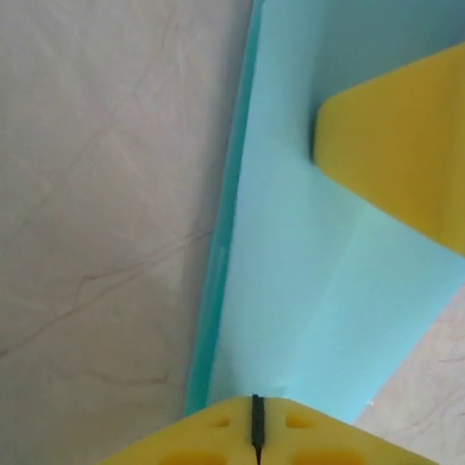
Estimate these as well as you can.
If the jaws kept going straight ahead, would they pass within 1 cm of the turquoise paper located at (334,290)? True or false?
false

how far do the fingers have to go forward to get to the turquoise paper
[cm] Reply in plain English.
That'd be 3.2 cm.

